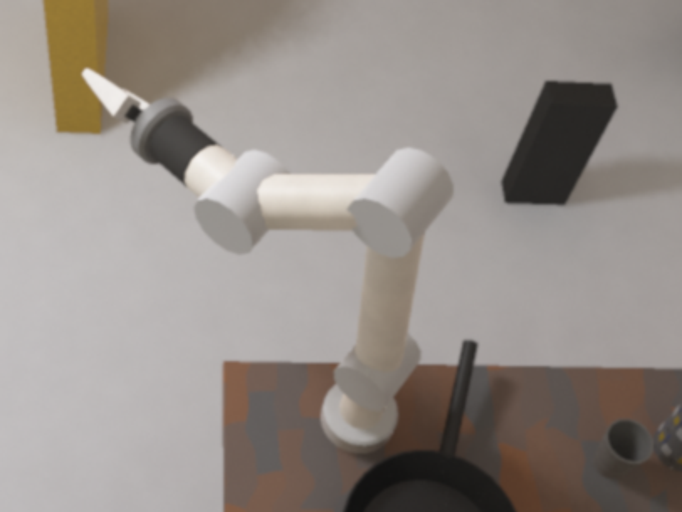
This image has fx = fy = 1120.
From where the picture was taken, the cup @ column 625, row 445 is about 156 centimetres away.
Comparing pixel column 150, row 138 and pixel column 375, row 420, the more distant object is pixel column 375, row 420.
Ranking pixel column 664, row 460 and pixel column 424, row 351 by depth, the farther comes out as pixel column 424, row 351.
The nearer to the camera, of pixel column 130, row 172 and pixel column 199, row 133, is pixel column 199, row 133.
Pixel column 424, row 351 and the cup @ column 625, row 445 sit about 91 centimetres from each other.
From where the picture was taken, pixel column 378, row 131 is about 278 centimetres away.
